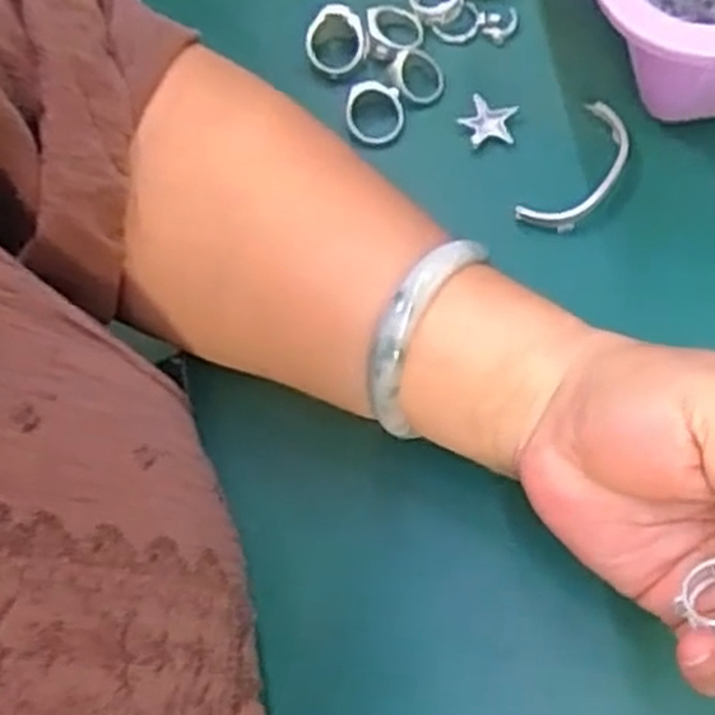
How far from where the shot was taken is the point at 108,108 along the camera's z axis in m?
0.284

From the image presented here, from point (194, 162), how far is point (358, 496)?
124 millimetres

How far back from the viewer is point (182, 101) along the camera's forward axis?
1.011ft

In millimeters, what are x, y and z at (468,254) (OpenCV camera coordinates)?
(37, -32, 286)

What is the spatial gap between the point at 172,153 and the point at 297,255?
49 mm

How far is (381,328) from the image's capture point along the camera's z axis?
273mm

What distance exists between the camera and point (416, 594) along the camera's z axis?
316 mm

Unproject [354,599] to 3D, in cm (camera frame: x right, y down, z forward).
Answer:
(0.1, 8.7, 31.7)

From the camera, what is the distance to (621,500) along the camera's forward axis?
243 millimetres

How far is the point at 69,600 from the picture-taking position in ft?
0.701

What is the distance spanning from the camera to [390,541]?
0.323 metres

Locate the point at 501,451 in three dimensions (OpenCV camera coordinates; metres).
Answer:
(0.046, 0.030, 0.274)

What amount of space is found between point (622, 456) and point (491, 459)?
2.32 inches

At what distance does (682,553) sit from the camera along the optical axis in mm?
241

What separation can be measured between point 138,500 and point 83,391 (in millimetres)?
30

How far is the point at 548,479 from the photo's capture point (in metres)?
0.252

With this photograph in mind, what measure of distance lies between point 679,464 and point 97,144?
0.185 metres
